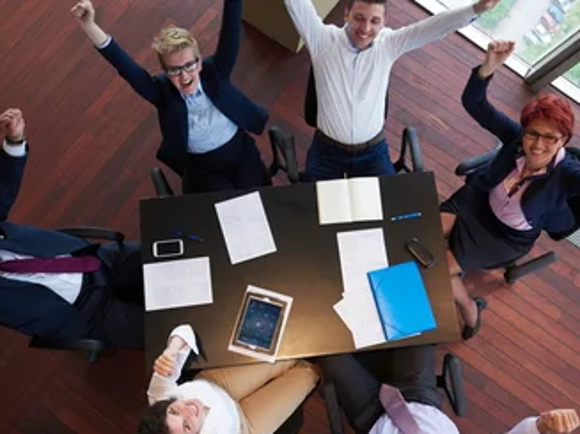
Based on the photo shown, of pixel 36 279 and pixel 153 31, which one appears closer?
pixel 36 279

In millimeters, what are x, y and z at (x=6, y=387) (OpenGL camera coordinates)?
(-1474, -883, -3414)

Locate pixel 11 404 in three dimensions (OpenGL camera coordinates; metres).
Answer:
(-1.44, -0.97, -3.39)

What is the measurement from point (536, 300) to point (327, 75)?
1788 millimetres

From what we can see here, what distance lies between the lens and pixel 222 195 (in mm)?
2701

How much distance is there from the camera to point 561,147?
2677 mm

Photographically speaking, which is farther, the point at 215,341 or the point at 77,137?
the point at 77,137

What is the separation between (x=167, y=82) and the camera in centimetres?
283

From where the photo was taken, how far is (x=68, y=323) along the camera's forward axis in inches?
106

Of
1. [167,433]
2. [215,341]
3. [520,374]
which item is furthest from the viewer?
[520,374]

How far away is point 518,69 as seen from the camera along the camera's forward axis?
4.13 metres

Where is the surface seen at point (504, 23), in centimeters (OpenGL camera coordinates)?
(130, 117, -399)

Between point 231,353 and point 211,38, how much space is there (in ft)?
7.48

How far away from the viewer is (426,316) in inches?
101

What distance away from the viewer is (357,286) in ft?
8.48

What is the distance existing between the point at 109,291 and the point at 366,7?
165 centimetres

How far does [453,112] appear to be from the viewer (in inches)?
158

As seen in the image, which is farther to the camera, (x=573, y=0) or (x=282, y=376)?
(x=573, y=0)

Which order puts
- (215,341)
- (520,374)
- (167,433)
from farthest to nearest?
(520,374), (215,341), (167,433)

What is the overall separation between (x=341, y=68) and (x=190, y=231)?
100cm

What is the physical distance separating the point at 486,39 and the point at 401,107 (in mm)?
735

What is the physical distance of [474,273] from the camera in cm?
369

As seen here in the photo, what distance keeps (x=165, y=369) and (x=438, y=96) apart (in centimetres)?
255
